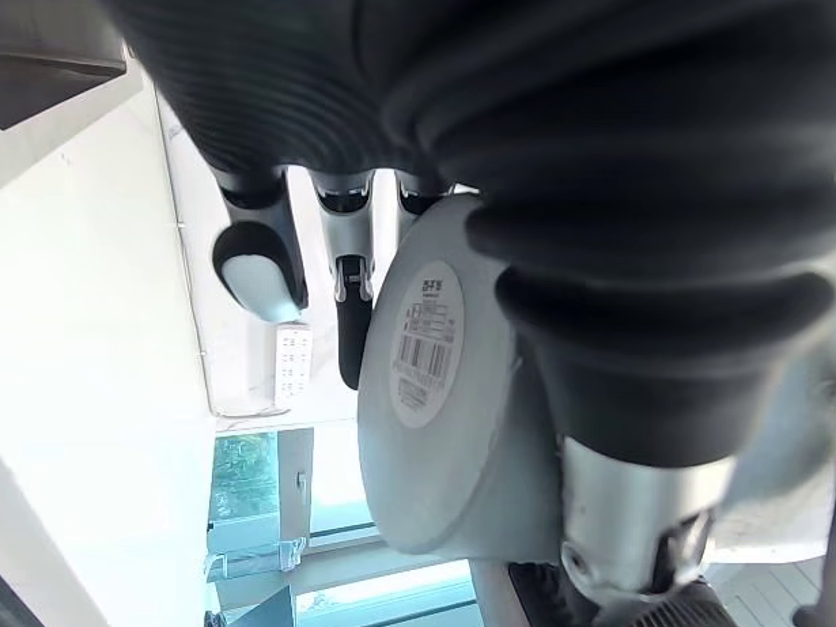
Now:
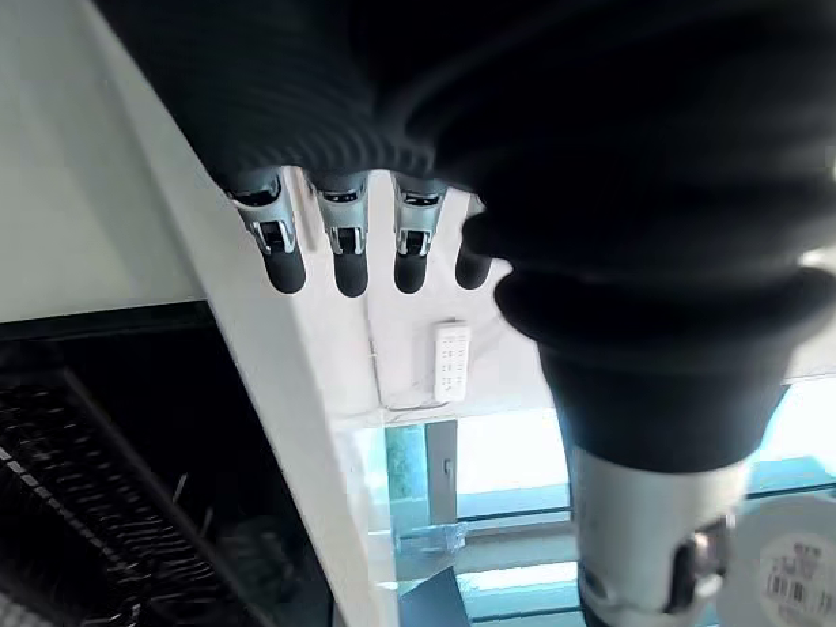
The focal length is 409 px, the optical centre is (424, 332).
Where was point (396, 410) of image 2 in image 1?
[231, 417]
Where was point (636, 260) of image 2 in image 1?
on the gripper
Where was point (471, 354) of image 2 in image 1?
[314, 360]
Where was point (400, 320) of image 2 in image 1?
[233, 316]
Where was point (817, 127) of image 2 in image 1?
on the gripper
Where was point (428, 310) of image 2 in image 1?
hidden
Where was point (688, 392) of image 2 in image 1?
on the gripper
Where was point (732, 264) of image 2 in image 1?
on the gripper
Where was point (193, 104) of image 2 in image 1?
on the gripper
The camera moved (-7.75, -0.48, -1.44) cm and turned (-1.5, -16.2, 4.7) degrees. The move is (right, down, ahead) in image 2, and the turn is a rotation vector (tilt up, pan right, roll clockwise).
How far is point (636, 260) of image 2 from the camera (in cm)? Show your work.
Match in image 1: it moves with the camera, so can't triangulate
Depth ~ 5.1 cm
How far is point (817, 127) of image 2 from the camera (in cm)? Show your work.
Match in image 1: it moves with the camera, so can't triangulate
Depth ~ 4.8 cm
